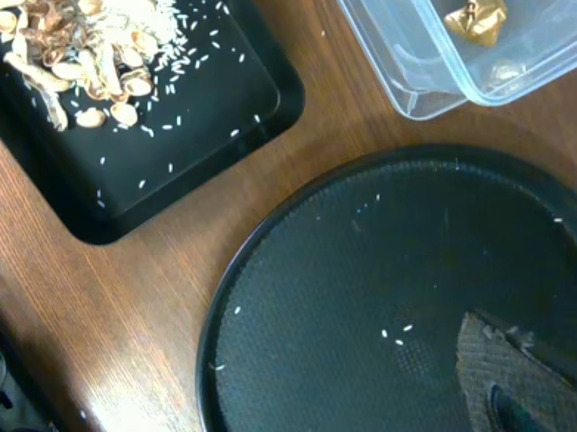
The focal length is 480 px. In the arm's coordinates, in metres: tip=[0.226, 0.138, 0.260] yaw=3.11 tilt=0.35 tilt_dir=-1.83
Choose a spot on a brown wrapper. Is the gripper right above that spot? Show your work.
Brown wrapper: pixel (478, 19)
Going straight down, the gripper lands at: (199, 171)
Offset right in the picture: about 0.198 m
Offset up in the picture: about 0.111 m
Picture right, in the arm's axes = (cos(yaw), sin(yaw)) = (cos(3.11), sin(3.11)) = (-1.000, 0.032)
Picture up, in the arm's axes = (-sin(yaw), cos(yaw)) = (-0.032, -1.000)
Move = offset right * picture right + offset up * picture up = 0.198 * (-1.000, 0.032) + 0.111 * (-0.032, -1.000) = (-0.202, -0.105) m
Goal = tip + move = (0.226, 0.138) + (-0.202, -0.105) = (0.024, 0.033) m
Distance to move = sqrt((-0.202)^2 + (-0.105)^2) = 0.228 m
Lined up (within 0.02 m)? 0.228 >= 0.02, so no
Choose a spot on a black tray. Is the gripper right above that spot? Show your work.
Black tray: pixel (238, 95)
Going straight down, the gripper lands at: (199, 171)
Offset right in the picture: about 0.029 m
Offset up in the picture: about 0.057 m
Picture right, in the arm's axes = (cos(yaw), sin(yaw)) = (cos(3.11), sin(3.11)) = (-1.000, 0.032)
Picture up, in the arm's axes = (-sin(yaw), cos(yaw)) = (-0.032, -1.000)
Move = offset right * picture right + offset up * picture up = 0.029 * (-1.000, 0.032) + 0.057 * (-0.032, -1.000) = (-0.031, -0.056) m
Goal = tip + move = (0.226, 0.138) + (-0.031, -0.056) = (0.195, 0.082) m
Distance to move = sqrt((-0.031)^2 + (-0.056)^2) = 0.064 m
Lined up (within 0.02 m)? 0.064 >= 0.02, so no
